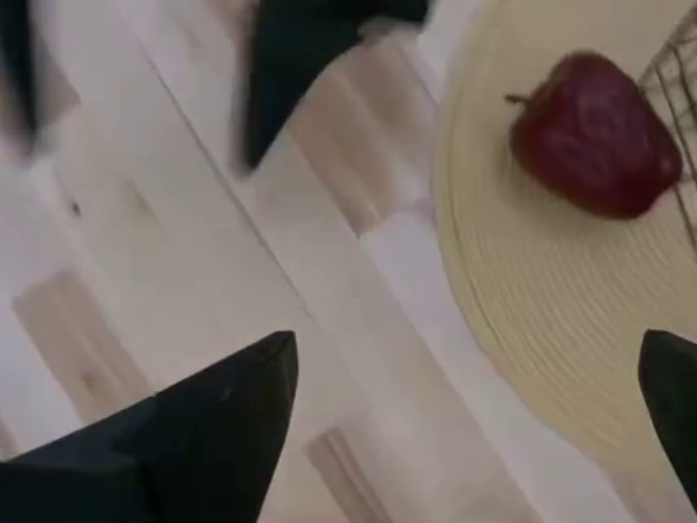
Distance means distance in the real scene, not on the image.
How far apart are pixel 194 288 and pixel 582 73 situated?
9.11 inches

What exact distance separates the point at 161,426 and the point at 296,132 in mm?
253

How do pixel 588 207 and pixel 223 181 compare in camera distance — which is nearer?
pixel 588 207

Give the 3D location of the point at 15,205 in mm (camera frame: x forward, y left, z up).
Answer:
(317, 181, 31)

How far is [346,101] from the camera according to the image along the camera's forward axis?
0.997ft

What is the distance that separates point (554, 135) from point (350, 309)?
14.1 centimetres

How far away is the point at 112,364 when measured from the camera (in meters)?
0.307

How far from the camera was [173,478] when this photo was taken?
68mm

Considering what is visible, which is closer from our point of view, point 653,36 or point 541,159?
point 541,159

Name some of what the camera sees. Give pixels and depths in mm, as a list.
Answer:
- dark red apple (595, 132): 236 mm

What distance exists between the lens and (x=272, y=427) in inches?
3.75

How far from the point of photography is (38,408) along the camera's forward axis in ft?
1.014

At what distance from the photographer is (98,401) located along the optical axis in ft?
1.005

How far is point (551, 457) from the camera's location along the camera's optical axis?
0.924 feet

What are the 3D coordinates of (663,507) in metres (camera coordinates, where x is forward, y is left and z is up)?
(0.274, -0.177, -0.139)

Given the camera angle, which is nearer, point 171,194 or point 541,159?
point 541,159

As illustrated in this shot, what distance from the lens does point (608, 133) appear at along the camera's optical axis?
23.4cm

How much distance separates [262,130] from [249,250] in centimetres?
9.4
